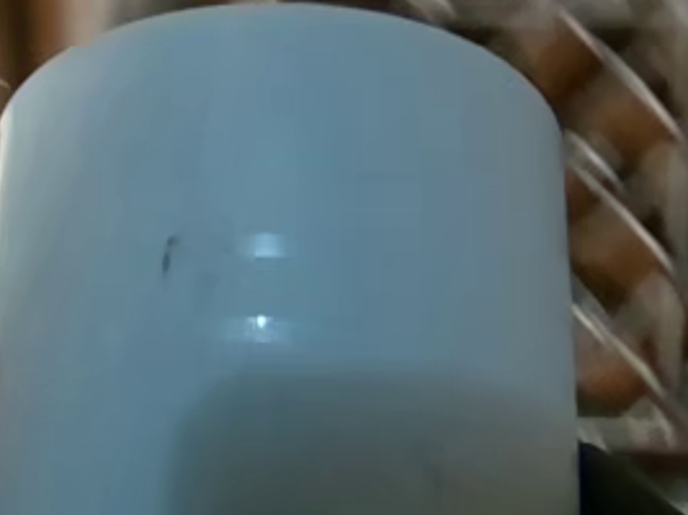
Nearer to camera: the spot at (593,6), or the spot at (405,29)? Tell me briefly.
The spot at (405,29) is nearer.

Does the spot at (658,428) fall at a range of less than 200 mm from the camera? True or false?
false

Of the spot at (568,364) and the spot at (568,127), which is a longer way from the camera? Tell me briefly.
The spot at (568,127) is the farther one.

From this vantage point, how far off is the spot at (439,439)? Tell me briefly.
It's 74 mm away.

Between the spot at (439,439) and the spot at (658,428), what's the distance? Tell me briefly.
It's about 325 mm.

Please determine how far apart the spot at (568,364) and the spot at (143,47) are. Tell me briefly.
~54 mm

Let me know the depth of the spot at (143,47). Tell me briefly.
About 76 mm from the camera.

